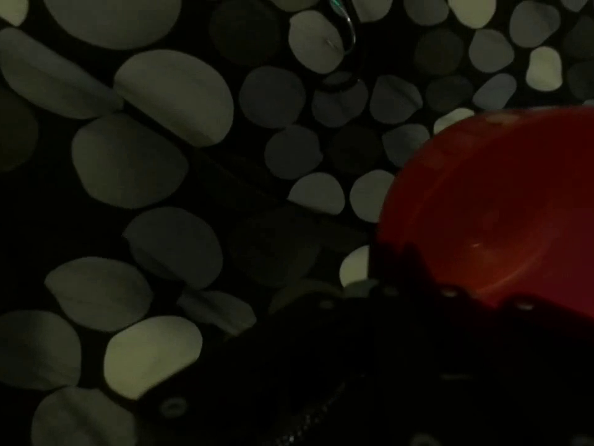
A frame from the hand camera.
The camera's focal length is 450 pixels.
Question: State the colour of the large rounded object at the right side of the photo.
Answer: It is red.

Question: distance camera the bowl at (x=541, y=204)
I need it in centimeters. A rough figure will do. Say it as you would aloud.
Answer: nineteen centimetres

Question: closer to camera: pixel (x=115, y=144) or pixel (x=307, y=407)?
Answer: pixel (x=307, y=407)

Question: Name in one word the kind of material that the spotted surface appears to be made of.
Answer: Fabric

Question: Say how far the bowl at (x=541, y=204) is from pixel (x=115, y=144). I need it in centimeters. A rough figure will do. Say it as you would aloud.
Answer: thirty centimetres

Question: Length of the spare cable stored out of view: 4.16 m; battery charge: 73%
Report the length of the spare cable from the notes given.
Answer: The spare cable is 4.16 m long.

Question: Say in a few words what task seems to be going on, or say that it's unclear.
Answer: Unclear, perhaps handling a rounded container

